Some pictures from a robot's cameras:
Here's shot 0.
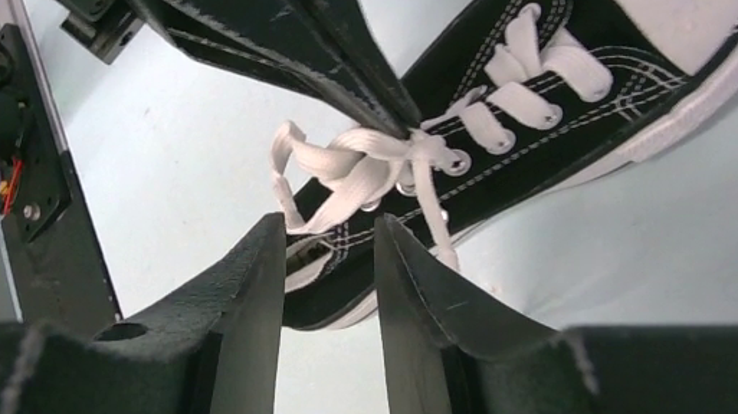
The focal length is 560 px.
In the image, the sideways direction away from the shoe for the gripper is left.
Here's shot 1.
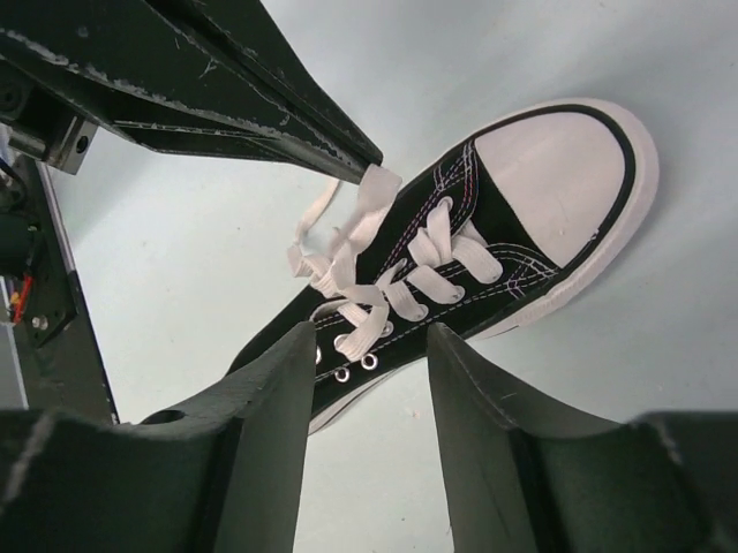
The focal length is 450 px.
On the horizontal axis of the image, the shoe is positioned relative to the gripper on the right.
